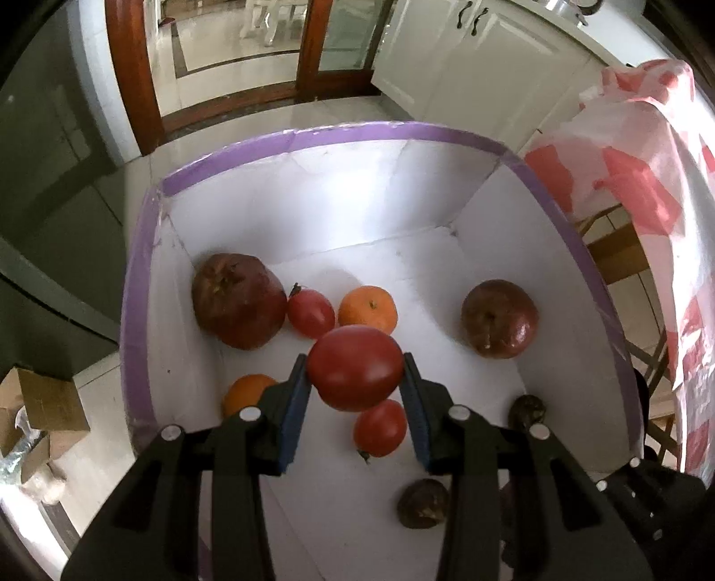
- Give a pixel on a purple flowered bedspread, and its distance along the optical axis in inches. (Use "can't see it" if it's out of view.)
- can't see it
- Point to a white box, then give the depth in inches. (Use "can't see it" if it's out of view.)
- <313, 210>, 6.9 inches
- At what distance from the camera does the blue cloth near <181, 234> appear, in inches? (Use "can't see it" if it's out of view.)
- can't see it
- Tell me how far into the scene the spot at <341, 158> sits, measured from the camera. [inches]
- ~5.7 inches
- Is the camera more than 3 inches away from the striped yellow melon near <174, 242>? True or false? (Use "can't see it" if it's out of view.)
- can't see it
